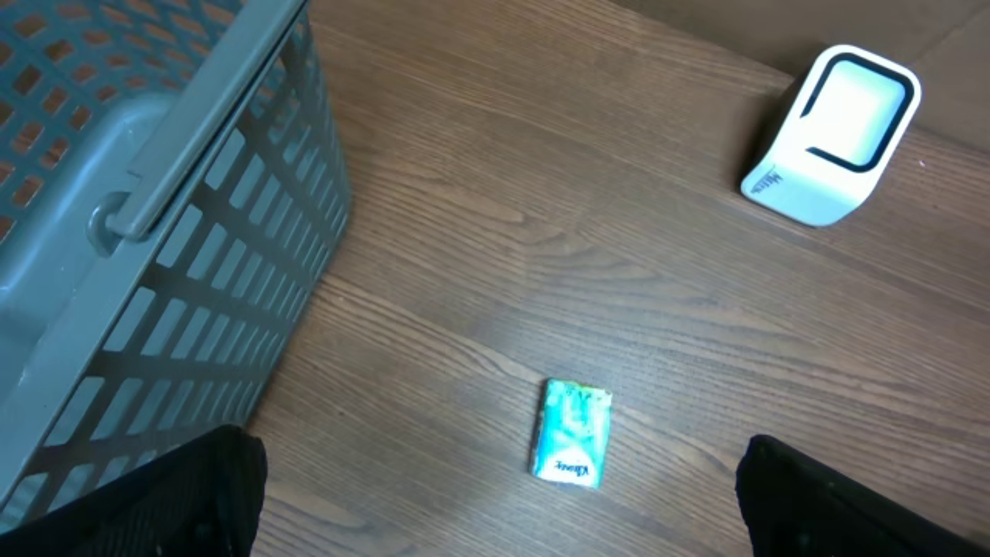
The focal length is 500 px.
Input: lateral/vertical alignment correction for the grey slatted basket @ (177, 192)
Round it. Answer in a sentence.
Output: Pointing the fingers straight at the grey slatted basket @ (177, 192) calls for a shift of 10 centimeters to the left and 3 centimeters up.
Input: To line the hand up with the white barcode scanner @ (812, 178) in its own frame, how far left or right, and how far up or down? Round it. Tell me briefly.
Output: Shift 26 centimeters to the right and 3 centimeters down.
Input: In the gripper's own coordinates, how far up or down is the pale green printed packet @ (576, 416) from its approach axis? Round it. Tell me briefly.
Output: The gripper should go 19 centimeters down.
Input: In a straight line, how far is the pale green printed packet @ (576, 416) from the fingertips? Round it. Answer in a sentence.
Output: The gap between the jaw tips and the pale green printed packet @ (576, 416) is about 31 centimeters.
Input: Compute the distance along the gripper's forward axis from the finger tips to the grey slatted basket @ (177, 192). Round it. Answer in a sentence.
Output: Depth-wise, along the approach, the grey slatted basket @ (177, 192) lies in front of the fingers by 9 centimeters.
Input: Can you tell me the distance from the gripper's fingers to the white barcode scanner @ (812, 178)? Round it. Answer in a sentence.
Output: Measured from the fingertips, the white barcode scanner @ (812, 178) is 43 centimeters away.
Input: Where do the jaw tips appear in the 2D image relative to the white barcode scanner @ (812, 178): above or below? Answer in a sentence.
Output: The jaw tips appear below the white barcode scanner @ (812, 178) in the 2D image.
